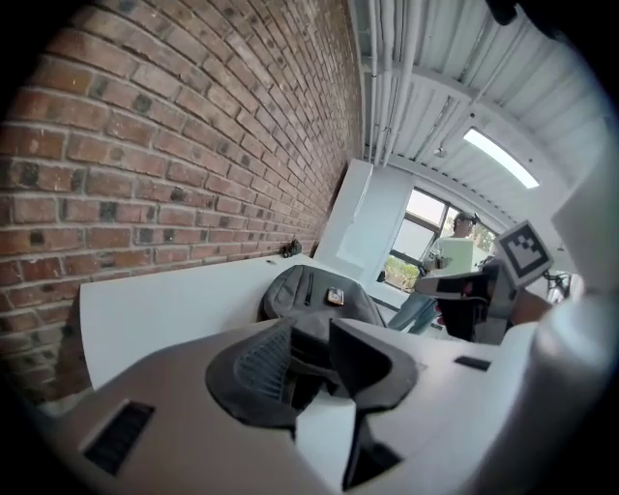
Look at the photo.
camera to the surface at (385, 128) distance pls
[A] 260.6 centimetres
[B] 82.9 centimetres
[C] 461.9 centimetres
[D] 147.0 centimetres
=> D
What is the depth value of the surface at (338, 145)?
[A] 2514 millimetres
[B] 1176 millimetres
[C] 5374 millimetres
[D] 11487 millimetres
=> B
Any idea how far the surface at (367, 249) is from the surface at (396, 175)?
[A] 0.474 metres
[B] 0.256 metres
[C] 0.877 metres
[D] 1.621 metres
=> D
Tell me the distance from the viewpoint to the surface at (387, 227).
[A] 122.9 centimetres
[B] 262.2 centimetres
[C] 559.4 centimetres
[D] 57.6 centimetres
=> B
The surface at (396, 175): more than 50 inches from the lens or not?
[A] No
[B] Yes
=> B
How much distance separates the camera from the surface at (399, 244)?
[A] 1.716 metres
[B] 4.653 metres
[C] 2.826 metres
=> C
